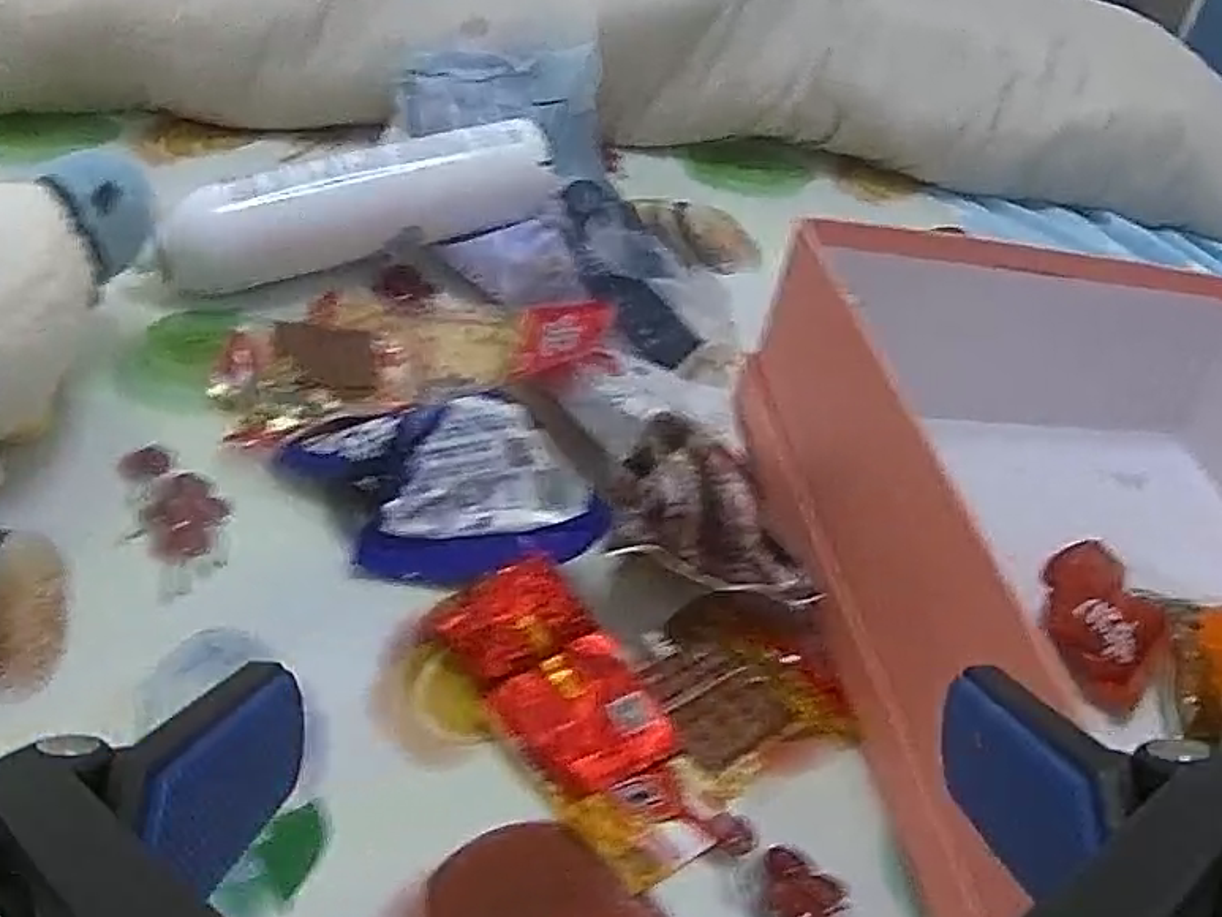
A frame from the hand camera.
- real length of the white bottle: 21.7 cm
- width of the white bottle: 5.6 cm
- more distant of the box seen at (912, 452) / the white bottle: the white bottle
